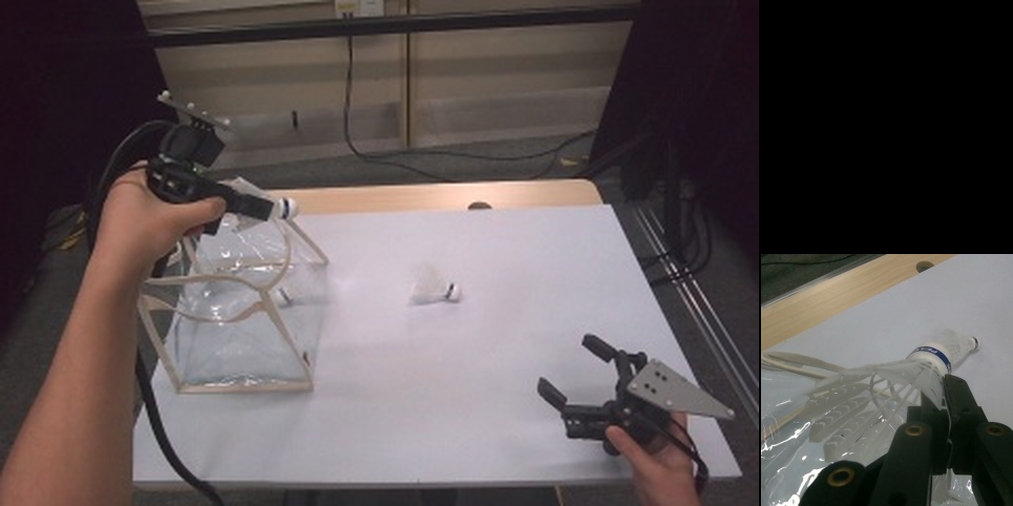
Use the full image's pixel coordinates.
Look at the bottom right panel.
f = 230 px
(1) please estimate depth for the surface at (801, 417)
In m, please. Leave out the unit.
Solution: 0.369
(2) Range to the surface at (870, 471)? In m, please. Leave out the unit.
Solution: 0.063
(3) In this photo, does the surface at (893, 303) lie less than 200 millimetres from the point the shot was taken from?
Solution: No
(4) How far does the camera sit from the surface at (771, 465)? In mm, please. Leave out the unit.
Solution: 345
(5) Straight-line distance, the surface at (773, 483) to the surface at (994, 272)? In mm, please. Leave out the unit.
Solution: 602
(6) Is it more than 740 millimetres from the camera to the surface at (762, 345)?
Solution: No
